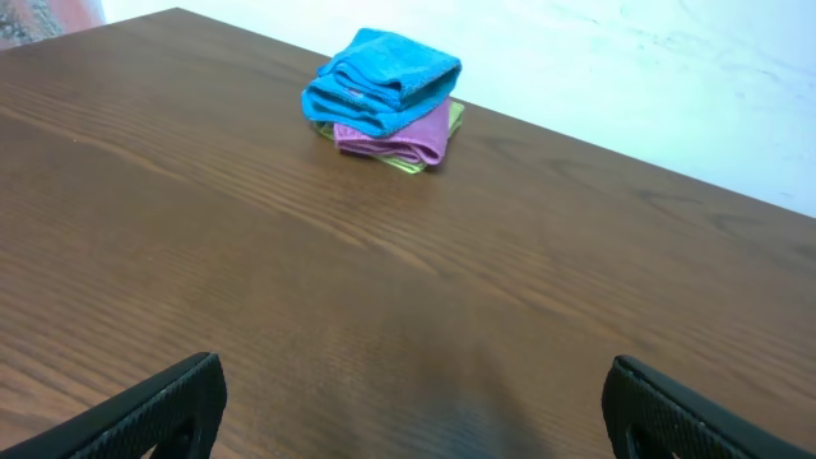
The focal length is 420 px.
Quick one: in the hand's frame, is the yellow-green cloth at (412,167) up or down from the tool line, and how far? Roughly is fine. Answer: Move the gripper 0.06 m down.
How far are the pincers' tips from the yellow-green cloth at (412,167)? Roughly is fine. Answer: 0.35 m away.
